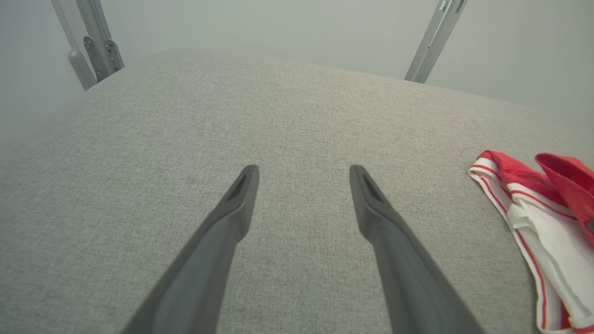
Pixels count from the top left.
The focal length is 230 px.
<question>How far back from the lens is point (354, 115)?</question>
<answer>28.8 cm</answer>
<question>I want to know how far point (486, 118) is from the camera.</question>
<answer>34.0 cm</answer>
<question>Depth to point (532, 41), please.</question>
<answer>63.8 cm</answer>
